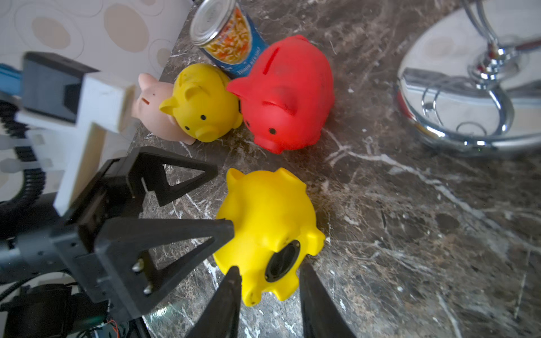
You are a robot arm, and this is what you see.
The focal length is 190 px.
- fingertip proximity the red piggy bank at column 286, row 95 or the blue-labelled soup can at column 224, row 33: red piggy bank
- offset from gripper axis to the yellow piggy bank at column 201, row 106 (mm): left 98, up 41
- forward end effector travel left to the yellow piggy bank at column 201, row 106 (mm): 214
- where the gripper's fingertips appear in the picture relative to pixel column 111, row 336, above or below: above
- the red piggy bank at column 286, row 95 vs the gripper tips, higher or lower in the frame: higher
